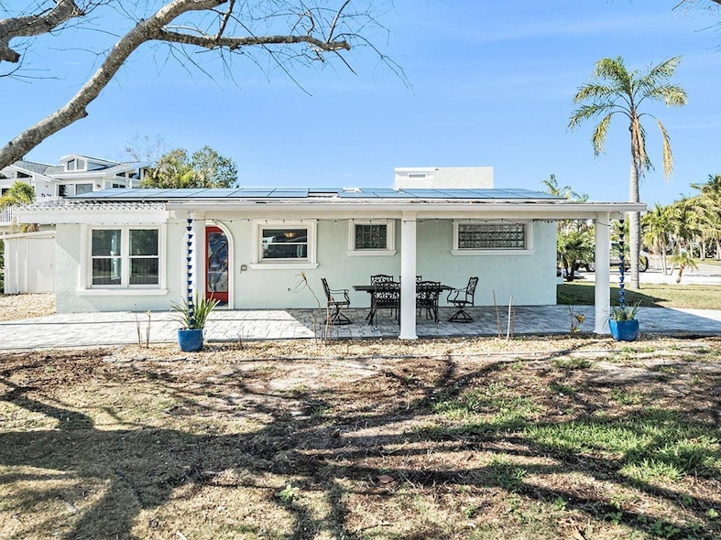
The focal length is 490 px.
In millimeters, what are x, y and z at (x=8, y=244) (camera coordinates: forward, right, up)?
(18717, -13322, 972)

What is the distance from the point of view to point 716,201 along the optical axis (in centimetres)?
3988

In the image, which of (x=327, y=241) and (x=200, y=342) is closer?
(x=200, y=342)

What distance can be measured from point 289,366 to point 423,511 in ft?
15.6

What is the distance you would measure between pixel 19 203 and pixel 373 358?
25.3 metres

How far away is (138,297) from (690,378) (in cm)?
1297

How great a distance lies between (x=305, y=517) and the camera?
358 cm

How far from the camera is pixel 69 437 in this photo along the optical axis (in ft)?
16.9

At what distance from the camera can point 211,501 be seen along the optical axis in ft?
12.6

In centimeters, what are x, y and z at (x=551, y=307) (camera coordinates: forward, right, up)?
(1415, 561, -110)

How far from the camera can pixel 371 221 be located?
13890mm

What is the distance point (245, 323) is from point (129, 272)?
436cm

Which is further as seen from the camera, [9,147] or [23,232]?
[23,232]

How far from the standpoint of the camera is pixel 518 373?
743 centimetres

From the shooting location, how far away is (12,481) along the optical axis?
4128mm

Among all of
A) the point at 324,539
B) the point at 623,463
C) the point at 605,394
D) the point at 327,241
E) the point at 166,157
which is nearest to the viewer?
the point at 324,539

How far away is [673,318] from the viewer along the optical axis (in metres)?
12.5

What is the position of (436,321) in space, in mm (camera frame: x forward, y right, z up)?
(11983, 1879, -1266)

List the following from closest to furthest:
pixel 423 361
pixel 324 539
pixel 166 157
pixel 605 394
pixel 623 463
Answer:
1. pixel 324 539
2. pixel 623 463
3. pixel 605 394
4. pixel 423 361
5. pixel 166 157

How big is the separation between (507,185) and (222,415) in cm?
1613

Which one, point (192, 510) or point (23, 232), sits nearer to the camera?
point (192, 510)

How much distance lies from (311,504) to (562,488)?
1995mm

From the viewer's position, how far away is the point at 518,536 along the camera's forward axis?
10.8 ft
